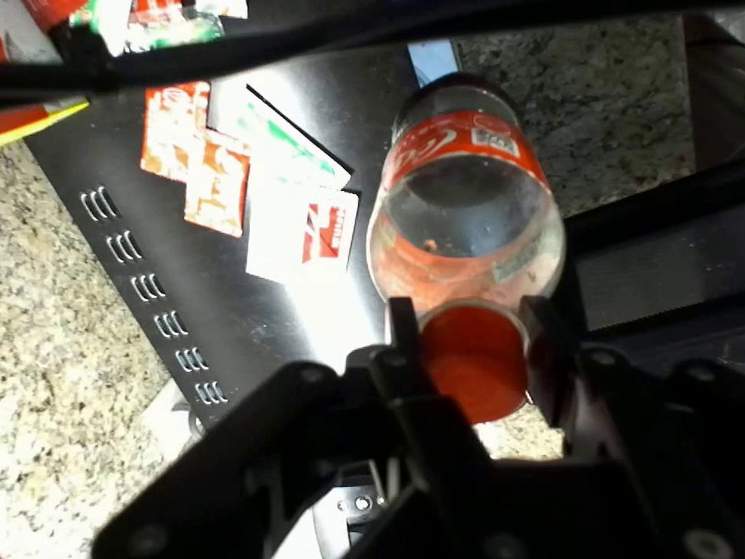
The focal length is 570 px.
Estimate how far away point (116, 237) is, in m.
0.476
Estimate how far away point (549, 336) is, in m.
0.144
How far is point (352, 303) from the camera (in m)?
0.454
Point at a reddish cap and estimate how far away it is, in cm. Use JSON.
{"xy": [472, 344], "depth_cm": 14.2}
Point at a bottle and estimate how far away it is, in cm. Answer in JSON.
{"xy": [466, 227], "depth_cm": 18.1}
